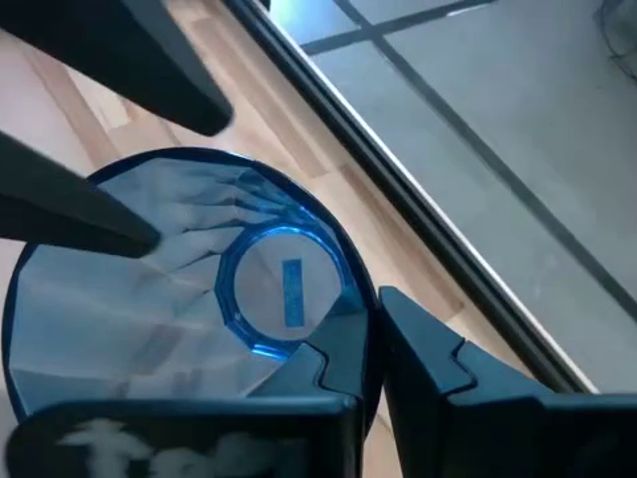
> How far apart, point to point, are pixel [489, 114] and pixel [259, 372]? (Unit: metres) Roughly is fine.
2.00 m
> How far apart, point to point, are pixel [256, 226] and pixel [332, 186]? (Unit: metres) Roughly is fine.
0.28 m
> How far apart, point to point, are pixel [485, 148] and pixel [613, 84]? (Unit: metres) Roughly is fine.
1.05 m
> Which is the closer of the two, pixel [613, 84] or pixel [259, 372]?
pixel [259, 372]
